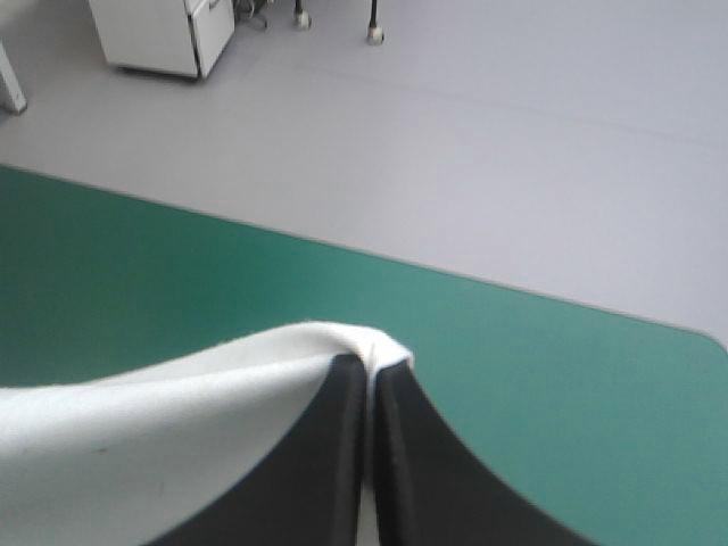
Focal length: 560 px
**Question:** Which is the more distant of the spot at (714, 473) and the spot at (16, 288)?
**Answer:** spot at (16, 288)

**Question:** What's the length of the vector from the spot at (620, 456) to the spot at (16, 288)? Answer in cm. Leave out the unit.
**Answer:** 64.7

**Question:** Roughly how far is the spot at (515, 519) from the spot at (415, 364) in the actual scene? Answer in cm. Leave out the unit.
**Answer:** 53.2

